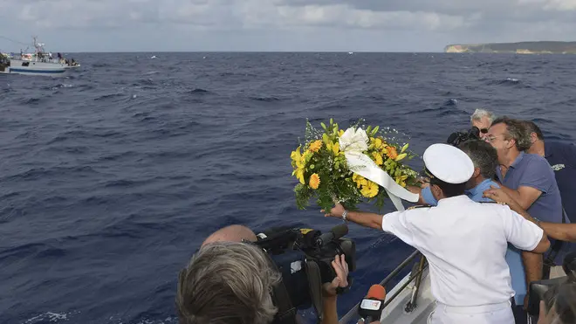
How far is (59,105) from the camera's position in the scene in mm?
29125

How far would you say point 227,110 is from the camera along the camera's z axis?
2519 cm

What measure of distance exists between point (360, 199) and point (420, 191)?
1.55 feet

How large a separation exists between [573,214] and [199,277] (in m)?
3.53

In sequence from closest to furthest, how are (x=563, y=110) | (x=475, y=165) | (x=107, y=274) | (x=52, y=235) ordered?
(x=475, y=165), (x=107, y=274), (x=52, y=235), (x=563, y=110)

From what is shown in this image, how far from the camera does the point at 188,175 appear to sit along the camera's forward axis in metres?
12.6

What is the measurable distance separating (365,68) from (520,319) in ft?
219

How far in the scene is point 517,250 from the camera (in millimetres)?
3094

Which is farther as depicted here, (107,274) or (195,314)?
(107,274)

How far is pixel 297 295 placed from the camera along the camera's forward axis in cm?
212

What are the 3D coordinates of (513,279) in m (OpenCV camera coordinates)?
(1.60, 0.83, 3.18)

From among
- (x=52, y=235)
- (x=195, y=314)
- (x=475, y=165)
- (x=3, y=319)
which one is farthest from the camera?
(x=52, y=235)

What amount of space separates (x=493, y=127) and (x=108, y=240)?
7.47m

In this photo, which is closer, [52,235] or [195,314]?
[195,314]

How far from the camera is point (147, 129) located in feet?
64.3

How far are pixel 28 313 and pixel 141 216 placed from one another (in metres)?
3.47

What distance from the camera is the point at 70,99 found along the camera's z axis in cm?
3256

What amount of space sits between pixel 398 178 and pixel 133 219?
24.8 feet

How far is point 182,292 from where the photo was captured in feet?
5.51

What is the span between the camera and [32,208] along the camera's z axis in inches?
415

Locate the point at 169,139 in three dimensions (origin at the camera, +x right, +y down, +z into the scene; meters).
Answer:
(-4.62, -0.89, 17.59)

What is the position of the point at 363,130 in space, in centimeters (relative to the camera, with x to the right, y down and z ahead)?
(54, -23, 323)

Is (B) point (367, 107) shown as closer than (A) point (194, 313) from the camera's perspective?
No
